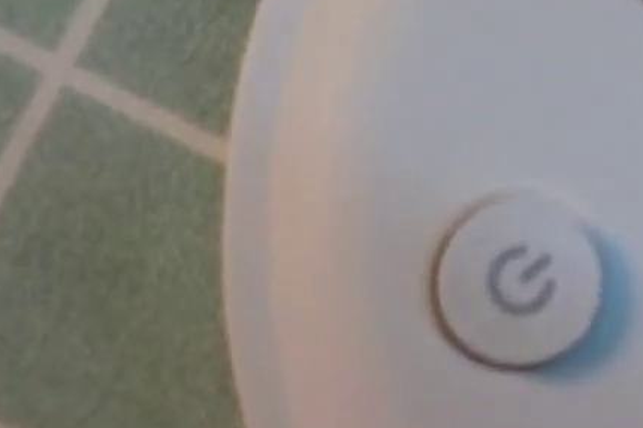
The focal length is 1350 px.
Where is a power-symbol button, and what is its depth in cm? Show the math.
Location: (516, 279)
Edges: (518, 195), (518, 368)
Apparent size = 368 - 195 = 173 px
True size: about 1.6 cm
Depth = focal length * true size / apparent size = 1350 * 1.6 / 173 = 12.5 cm
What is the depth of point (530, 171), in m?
0.124
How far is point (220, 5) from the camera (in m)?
0.154
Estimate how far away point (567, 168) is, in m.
0.125
